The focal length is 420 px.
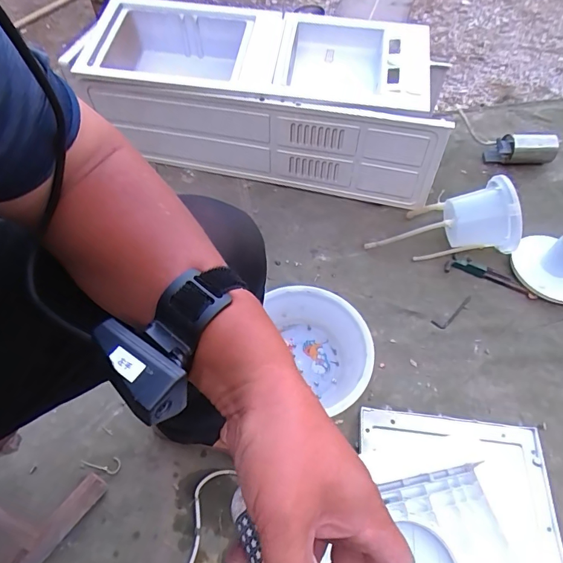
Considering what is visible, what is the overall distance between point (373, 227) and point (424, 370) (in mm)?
373

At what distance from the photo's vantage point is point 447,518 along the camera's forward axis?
2.070 feet

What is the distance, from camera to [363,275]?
0.933 m

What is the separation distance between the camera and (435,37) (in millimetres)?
1512

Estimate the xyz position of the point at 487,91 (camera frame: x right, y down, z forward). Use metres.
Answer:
(0.639, -0.589, 1.290)

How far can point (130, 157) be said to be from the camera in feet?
0.990

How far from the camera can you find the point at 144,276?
0.915 ft

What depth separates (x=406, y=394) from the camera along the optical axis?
77.1 cm

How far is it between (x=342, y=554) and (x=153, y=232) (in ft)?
0.761

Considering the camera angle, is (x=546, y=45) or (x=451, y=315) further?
(x=546, y=45)

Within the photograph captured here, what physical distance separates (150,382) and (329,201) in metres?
0.907

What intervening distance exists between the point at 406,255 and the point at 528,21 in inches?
39.13

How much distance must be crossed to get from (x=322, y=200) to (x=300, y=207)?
0.060 meters

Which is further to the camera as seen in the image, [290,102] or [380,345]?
[290,102]

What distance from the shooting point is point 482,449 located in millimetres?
692

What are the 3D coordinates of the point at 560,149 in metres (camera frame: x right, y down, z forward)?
(0.710, -0.335, 1.057)

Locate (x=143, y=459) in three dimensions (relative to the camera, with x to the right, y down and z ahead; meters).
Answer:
(-0.232, 0.299, 0.699)

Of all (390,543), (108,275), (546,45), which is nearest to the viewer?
(390,543)

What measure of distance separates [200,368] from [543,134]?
112.6cm

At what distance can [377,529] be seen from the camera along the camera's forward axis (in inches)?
8.66

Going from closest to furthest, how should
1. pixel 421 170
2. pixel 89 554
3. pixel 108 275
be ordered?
pixel 108 275 → pixel 89 554 → pixel 421 170

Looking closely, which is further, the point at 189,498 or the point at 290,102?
the point at 290,102

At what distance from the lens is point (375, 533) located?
0.219 m
